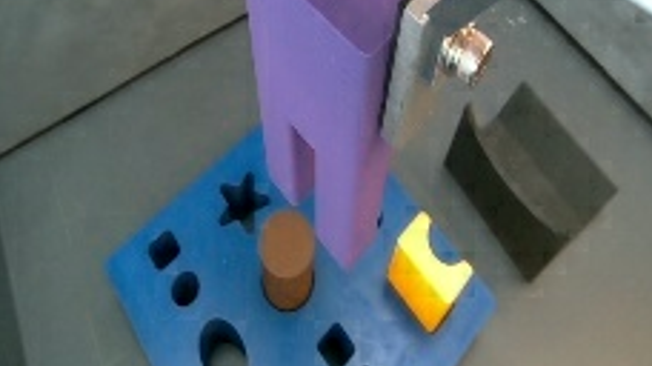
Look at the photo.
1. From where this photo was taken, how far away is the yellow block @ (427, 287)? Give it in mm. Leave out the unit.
319
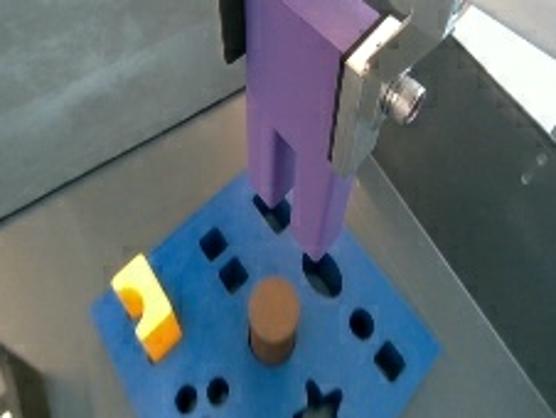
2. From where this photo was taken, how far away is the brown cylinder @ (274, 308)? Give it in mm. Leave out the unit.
305
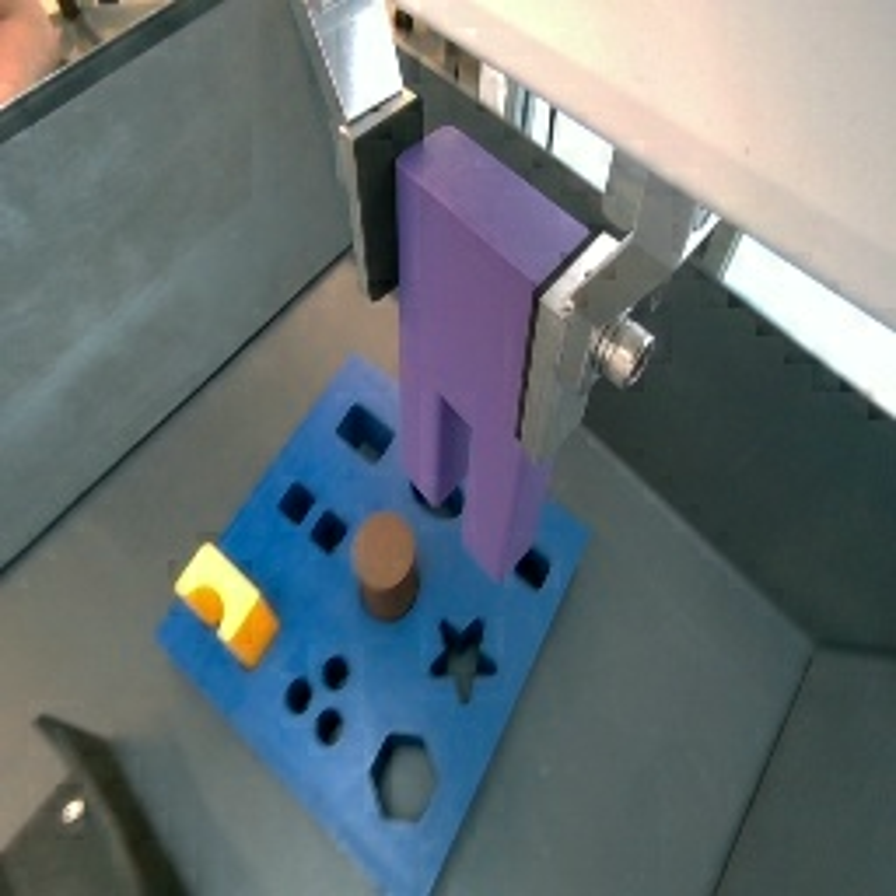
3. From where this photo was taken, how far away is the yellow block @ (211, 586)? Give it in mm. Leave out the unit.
348
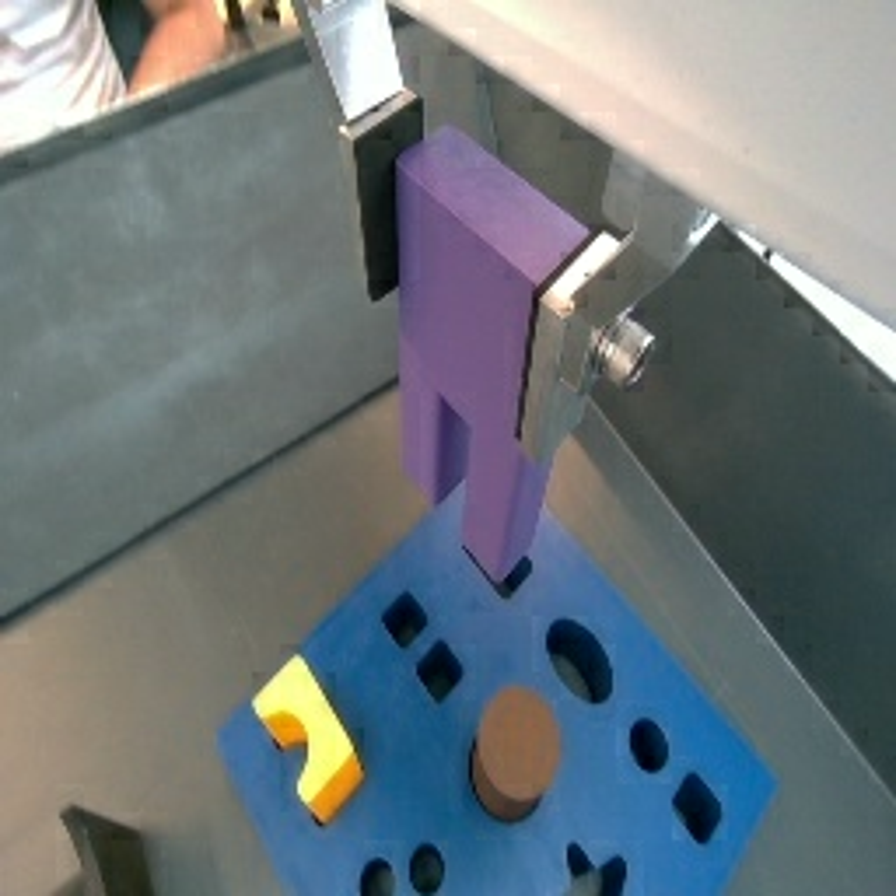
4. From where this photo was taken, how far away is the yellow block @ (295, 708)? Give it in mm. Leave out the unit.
271
